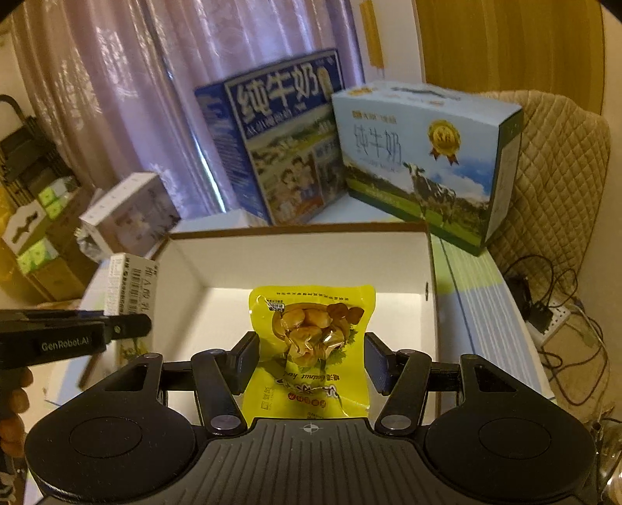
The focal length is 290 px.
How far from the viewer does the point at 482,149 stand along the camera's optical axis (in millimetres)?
272

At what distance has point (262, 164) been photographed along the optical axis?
0.398 metres

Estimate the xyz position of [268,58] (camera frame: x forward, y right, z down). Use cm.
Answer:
(102.5, -18.9, -92.5)

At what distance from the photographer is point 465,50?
13.62 inches

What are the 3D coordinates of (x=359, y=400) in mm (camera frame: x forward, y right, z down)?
(133, 24, 65)

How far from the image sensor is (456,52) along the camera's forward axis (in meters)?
0.353

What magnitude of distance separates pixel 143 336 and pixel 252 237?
0.585 ft

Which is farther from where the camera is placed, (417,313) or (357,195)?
(357,195)

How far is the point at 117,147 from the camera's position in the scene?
4.135 feet

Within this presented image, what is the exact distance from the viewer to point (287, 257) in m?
0.358

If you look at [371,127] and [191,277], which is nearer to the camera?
[371,127]

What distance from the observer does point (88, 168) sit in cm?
131.7

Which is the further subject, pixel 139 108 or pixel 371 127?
pixel 139 108

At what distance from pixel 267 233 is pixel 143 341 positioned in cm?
18.5

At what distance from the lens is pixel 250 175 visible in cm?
39.8

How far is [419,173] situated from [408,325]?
21.1 cm

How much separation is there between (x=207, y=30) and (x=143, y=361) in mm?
1402
